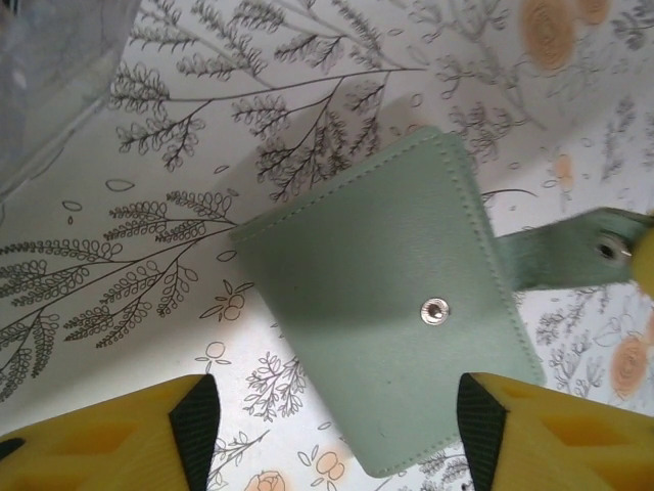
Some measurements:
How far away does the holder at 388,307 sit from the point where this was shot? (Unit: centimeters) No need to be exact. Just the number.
13
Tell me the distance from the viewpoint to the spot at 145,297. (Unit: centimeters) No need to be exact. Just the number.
12
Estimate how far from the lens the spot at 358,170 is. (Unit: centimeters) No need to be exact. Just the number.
11
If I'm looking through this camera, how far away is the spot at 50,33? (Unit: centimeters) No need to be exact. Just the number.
10
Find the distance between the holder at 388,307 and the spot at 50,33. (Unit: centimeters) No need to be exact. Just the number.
12
